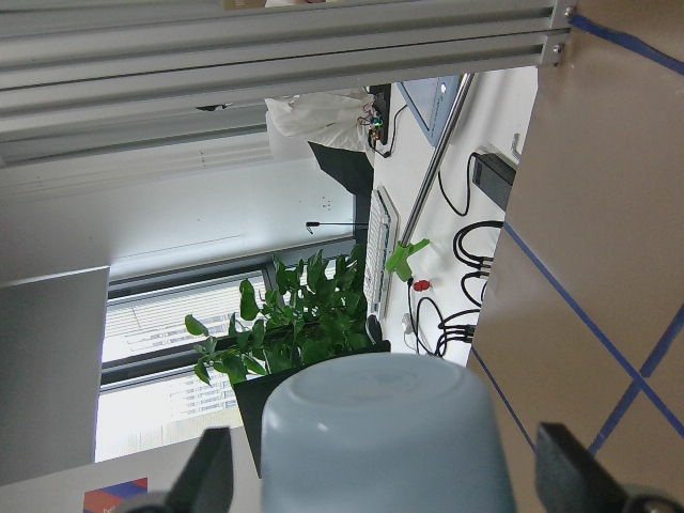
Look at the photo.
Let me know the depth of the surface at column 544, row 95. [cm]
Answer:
About 49.0cm
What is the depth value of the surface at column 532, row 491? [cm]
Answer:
About 67.1cm
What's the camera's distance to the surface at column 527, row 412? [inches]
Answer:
About 25.5in
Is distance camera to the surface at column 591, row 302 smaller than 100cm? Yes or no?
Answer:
Yes
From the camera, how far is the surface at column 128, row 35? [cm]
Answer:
About 34.4cm
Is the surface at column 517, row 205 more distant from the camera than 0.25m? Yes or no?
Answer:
Yes
